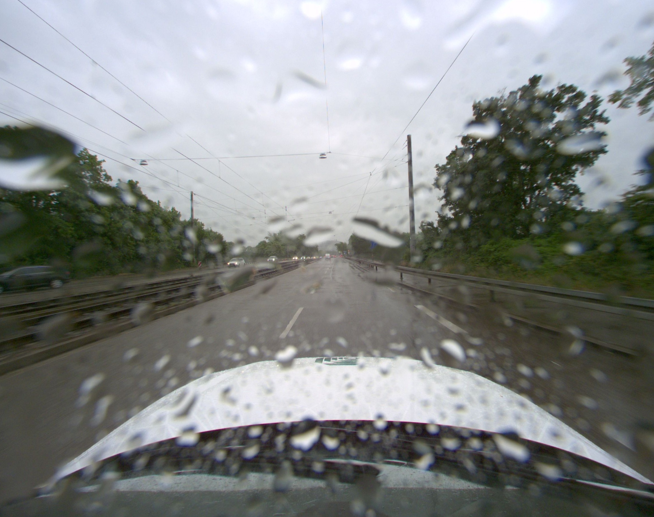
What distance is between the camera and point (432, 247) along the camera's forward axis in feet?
73.4

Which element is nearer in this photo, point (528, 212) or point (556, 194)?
point (528, 212)

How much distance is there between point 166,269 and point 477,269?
3729 centimetres

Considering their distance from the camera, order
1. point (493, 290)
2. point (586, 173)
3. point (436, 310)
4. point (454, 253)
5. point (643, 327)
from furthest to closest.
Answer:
point (454, 253)
point (586, 173)
point (493, 290)
point (436, 310)
point (643, 327)

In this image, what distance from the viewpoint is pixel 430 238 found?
22.6m

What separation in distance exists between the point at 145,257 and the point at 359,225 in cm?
2545

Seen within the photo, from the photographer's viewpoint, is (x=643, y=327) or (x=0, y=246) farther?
(x=0, y=246)

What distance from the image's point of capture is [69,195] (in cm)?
2419

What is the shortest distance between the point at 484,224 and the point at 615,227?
21.1 feet

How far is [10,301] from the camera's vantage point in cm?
953

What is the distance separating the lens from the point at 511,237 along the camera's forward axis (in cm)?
1313

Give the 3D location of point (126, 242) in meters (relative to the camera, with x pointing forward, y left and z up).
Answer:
(30.64, 21.85, 1.76)

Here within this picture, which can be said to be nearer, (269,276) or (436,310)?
(436,310)

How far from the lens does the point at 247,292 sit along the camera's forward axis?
11.4m

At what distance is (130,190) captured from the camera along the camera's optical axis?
1308 inches

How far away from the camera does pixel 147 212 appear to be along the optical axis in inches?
1398

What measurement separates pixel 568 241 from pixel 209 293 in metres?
13.2

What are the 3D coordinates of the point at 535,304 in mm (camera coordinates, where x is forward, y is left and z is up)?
(6794, -5219, -1144)

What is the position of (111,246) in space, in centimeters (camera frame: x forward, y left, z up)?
(2952, 2253, 126)

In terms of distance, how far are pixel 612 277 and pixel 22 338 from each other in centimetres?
1375

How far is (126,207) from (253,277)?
72.9ft

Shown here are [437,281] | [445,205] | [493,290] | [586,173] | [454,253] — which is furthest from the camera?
[445,205]

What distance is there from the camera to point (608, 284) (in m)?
7.84
